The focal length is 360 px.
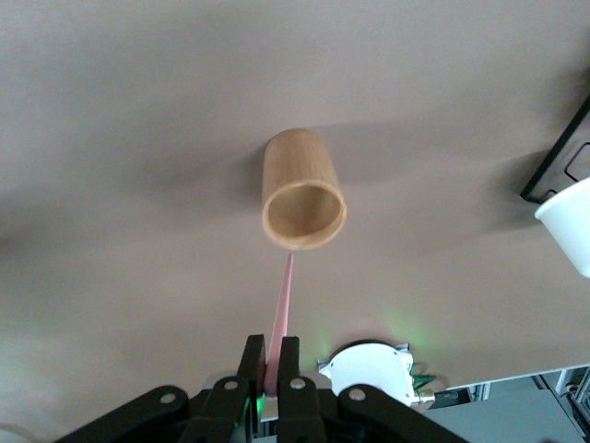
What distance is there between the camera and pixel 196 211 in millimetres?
482

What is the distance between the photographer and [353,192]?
47.9cm

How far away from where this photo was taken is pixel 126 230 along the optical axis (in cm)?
49.3

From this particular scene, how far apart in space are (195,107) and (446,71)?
281 millimetres

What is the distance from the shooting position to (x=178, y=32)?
35.3 centimetres

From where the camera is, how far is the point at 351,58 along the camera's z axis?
14.85 inches

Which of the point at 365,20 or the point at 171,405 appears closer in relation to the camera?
the point at 171,405

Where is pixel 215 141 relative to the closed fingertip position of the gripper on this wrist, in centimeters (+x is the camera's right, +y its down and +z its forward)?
(-8.7, -15.6, 26.1)

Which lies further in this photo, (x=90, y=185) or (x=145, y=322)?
(x=145, y=322)

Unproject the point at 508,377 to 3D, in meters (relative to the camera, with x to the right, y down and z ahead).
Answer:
(0.478, 0.350, 0.799)

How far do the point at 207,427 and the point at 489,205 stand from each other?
0.52 meters

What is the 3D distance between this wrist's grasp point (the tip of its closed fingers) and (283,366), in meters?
0.03

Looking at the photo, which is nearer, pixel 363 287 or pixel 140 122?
pixel 140 122

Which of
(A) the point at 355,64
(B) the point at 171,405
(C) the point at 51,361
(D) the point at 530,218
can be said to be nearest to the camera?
(B) the point at 171,405

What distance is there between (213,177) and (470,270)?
1.422 feet

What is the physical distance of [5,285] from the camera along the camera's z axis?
54.0 centimetres

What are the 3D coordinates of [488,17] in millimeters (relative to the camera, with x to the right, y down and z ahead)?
(195, -210, 360)

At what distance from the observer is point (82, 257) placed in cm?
51.7

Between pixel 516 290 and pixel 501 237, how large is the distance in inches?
5.60

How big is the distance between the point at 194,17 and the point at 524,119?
1.290 ft

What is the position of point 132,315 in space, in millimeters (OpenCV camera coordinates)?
(-277, 155, 597)

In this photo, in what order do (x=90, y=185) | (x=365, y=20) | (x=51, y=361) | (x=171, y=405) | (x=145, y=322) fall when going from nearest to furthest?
(x=171, y=405)
(x=365, y=20)
(x=90, y=185)
(x=145, y=322)
(x=51, y=361)

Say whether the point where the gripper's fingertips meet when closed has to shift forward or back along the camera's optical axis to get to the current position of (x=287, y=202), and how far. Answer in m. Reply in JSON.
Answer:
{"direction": "forward", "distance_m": 0.248}

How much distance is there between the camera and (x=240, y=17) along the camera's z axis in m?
0.35

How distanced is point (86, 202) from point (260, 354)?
0.42m

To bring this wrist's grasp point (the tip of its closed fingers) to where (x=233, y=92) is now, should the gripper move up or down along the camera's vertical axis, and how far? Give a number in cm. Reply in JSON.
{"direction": "up", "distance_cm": 20.3}

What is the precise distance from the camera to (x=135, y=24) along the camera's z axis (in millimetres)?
347
